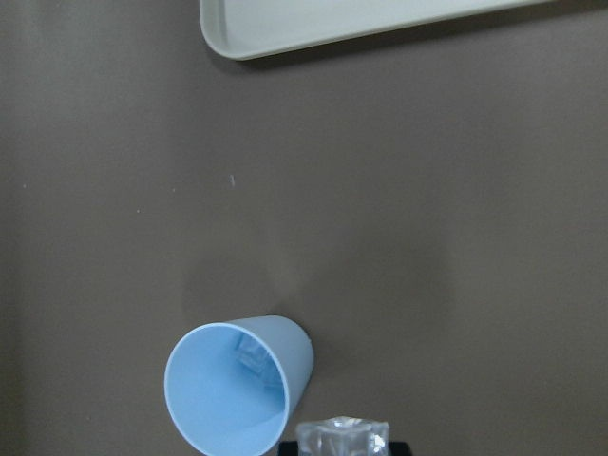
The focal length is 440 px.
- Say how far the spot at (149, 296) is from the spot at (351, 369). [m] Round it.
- Roughly 0.17 m.
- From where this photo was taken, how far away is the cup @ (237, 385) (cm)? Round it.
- The cup @ (237, 385) sits about 30 cm away.
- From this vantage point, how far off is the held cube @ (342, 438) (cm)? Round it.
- I'd estimate 14 cm.
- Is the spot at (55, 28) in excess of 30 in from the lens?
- No
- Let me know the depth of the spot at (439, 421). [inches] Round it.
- I'd estimate 11 in.
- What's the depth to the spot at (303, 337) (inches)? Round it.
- Its depth is about 12 in.
